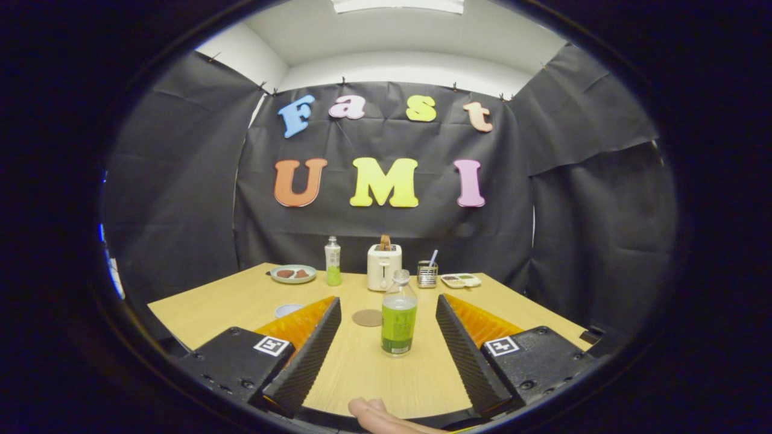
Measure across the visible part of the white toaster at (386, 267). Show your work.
Real size ≈ 12.1 cm
Edge pixels: (367, 267), (401, 267)
Apparent size = 401 − 367 = 34 px
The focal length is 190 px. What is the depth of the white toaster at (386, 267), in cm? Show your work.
Depth = focal length × real size / apparent size = 190 × 12.1 / 34 = 67.6 cm
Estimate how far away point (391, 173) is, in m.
0.99
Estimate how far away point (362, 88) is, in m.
1.01
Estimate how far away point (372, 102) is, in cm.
100.5
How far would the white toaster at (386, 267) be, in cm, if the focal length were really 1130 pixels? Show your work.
Depth = focal length × real size / apparent size = 1130 × 12.1 / 34 = 402.1 cm
